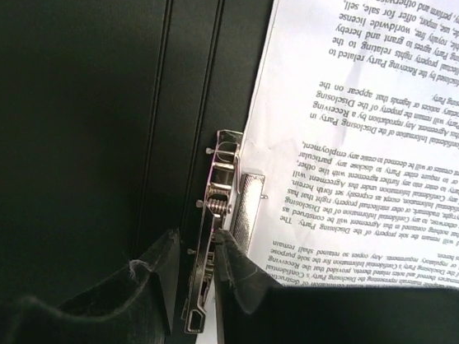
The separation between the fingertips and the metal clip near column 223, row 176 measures 3.0 centimetres.
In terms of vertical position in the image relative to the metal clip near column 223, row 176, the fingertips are further down.
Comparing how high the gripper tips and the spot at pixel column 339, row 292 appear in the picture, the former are higher.
